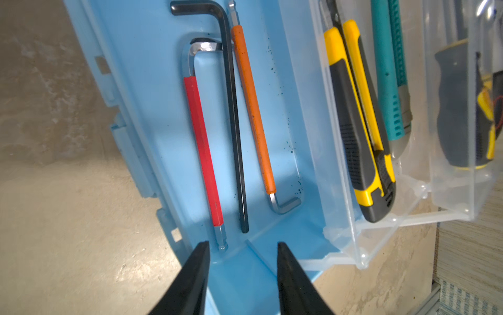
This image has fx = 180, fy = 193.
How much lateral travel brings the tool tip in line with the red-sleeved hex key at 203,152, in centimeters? 3.2 cm left
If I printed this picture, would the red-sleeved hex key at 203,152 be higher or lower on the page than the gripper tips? Higher
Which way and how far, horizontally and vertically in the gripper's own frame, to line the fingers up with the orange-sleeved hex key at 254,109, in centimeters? 1.5 cm right; 4.4 cm up
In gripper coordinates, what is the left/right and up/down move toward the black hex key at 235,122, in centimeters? 0.4 cm left; 3.5 cm up
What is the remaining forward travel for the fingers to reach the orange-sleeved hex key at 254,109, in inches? Around 4.5 in
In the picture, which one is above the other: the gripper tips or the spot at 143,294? The gripper tips
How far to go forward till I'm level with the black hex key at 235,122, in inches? Around 4.1 in
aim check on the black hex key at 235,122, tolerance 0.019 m No
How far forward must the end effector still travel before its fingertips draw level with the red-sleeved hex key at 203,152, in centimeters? Around 8.0 cm
